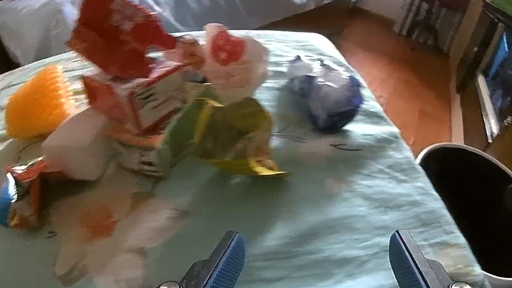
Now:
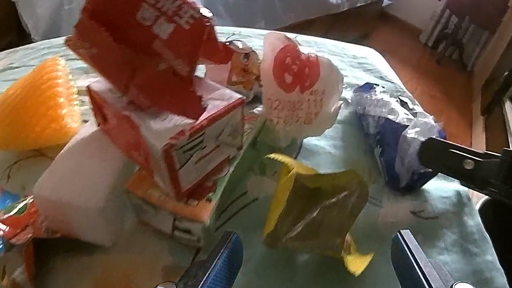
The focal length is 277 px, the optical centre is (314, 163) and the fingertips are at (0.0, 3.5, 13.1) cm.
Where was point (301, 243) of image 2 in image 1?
[230, 163]
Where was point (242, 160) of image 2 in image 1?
[188, 111]
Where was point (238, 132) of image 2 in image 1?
[181, 90]
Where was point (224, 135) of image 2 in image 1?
[171, 91]
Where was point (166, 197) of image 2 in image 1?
[132, 136]
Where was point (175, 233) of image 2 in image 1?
[141, 167]
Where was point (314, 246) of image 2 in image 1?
[241, 166]
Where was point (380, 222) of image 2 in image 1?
[300, 152]
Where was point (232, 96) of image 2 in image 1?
[175, 64]
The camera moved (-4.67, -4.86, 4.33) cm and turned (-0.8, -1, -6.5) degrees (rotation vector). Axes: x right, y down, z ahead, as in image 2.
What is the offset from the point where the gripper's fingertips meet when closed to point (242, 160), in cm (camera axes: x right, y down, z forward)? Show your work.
In image 1: (188, 111)
Lens distortion: too large to triangulate
Estimated depth ≈ 15.1 cm
Right of the camera = (x - centre x) · depth / focal length = (242 - 314) · 15.1 / 277 = -3.9 cm
Down from the camera = (y - centre y) · depth / focal length = (160 - 163) · 15.1 / 277 = -0.2 cm
Offset = (right, down, depth) - fingertips = (-3.9, -0.2, 15.1) - (0.0, 3.5, 13.1) = (-3.9, -3.7, 2.0) cm
Between the fingers? no
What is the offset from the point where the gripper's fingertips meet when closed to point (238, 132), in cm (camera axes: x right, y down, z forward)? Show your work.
In image 1: (181, 90)
Lens distortion: too large to triangulate
Estimated depth ≈ 12.8 cm
Right of the camera = (x - centre x) · depth / focal length = (238 - 314) · 12.8 / 277 = -3.5 cm
Down from the camera = (y - centre y) · depth / focal length = (132 - 163) · 12.8 / 277 = -1.4 cm
Offset = (right, down, depth) - fingertips = (-3.5, -1.4, 12.8) - (0.0, 3.5, 13.1) = (-3.5, -4.9, -0.3) cm
Between the fingers? no
